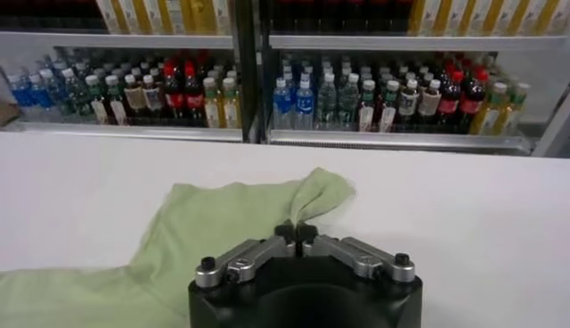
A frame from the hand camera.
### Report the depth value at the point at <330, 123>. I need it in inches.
41.7 in.

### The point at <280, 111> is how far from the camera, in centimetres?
104.3 cm.

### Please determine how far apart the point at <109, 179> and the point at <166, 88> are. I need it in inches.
33.8 in.

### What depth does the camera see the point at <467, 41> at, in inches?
34.3 in.

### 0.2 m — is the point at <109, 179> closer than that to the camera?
Nope.

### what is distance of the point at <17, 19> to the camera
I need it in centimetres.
95.6 cm.

